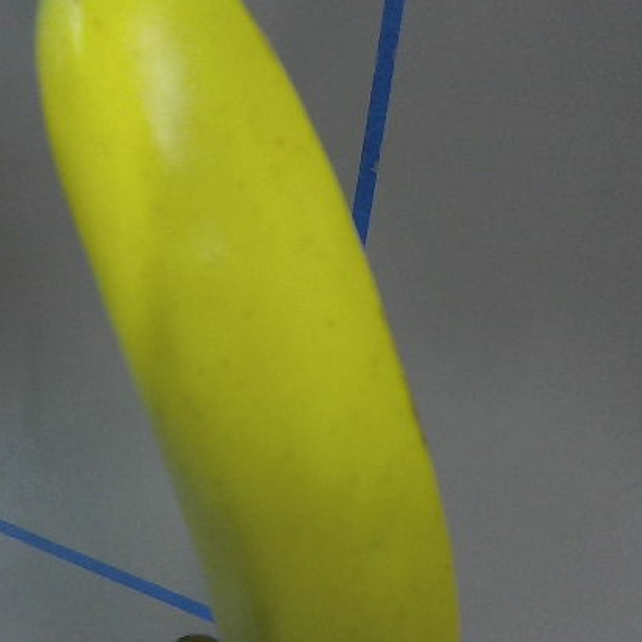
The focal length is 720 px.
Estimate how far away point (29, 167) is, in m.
0.473
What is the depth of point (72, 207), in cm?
10.7
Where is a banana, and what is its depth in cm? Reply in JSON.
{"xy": [209, 206], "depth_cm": 9.4}
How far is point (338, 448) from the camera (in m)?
0.095
